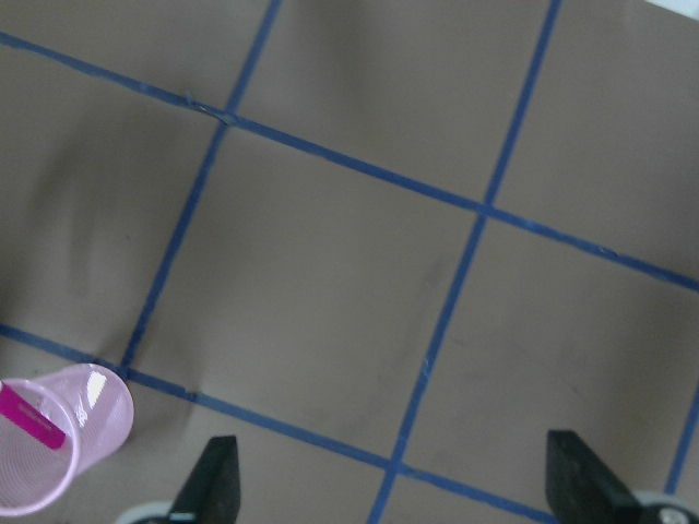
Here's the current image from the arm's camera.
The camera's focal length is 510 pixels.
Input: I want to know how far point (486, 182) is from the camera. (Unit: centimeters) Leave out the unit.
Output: 46.0
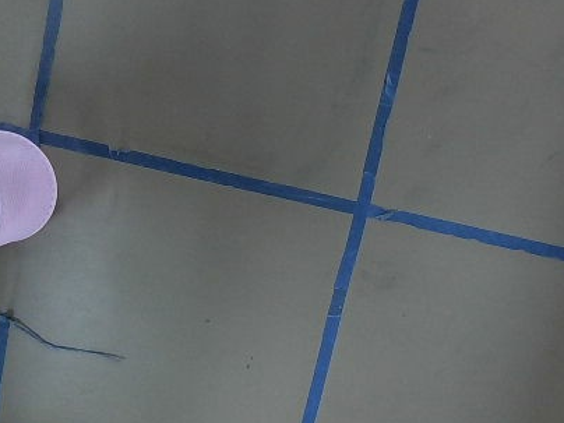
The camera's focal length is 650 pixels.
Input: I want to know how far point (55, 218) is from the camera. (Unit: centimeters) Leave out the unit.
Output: 49.0
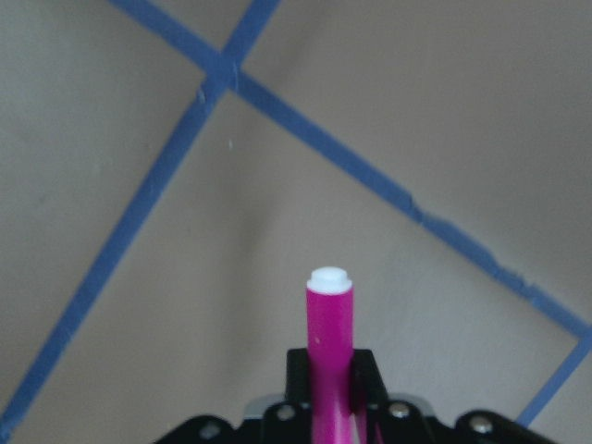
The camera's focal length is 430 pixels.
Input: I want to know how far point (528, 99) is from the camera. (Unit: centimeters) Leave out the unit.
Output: 25.2
